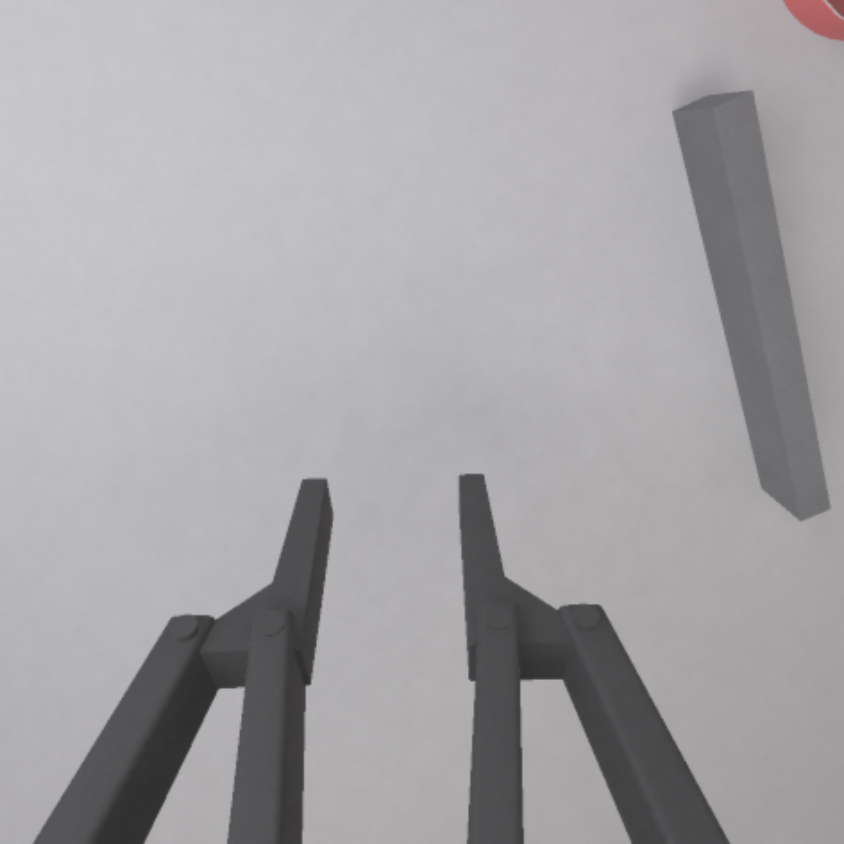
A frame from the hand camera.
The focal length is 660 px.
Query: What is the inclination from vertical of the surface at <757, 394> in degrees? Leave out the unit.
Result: 0
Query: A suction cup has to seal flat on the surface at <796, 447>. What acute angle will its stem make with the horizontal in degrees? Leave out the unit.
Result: 89
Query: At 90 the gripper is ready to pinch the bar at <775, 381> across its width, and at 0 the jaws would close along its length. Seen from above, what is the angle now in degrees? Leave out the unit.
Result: 69
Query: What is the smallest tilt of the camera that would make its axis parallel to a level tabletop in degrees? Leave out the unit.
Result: 66
